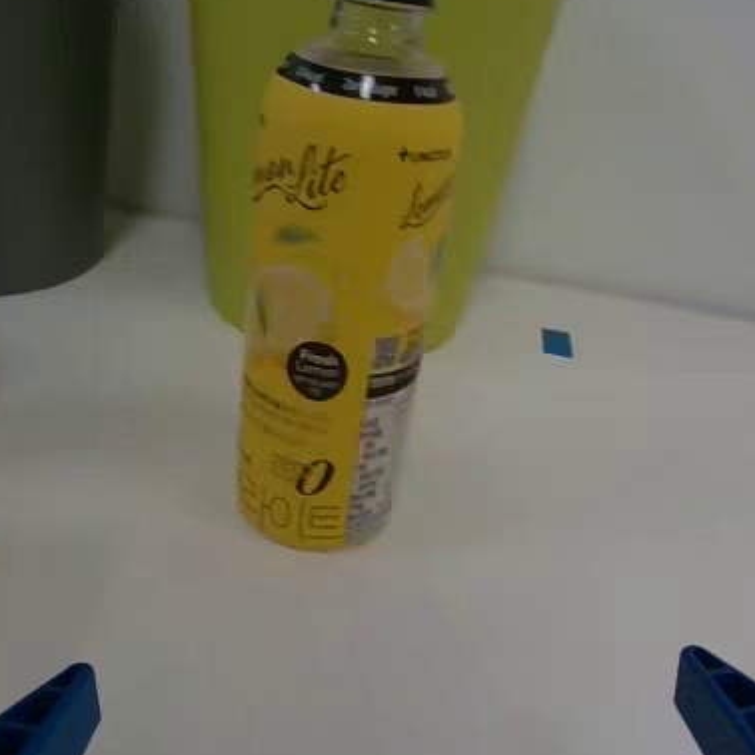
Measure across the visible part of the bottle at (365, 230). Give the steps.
Actual size ≈ 5.9 cm
Opposite edges: (254, 217), (445, 240)
Size in pixels = √((445 − 254)² + (240 − 217)²) = 192 px
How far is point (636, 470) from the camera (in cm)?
38.8
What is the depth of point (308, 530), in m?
0.294
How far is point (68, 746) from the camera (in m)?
0.128
